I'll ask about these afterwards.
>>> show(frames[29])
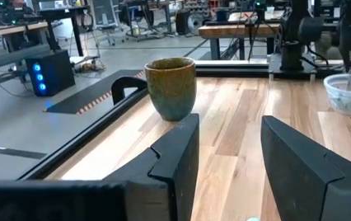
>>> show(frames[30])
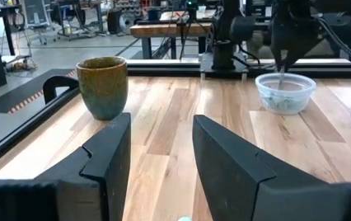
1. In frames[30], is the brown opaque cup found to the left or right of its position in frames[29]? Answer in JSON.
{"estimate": "left"}
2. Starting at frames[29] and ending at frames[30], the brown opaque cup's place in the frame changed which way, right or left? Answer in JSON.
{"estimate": "left"}
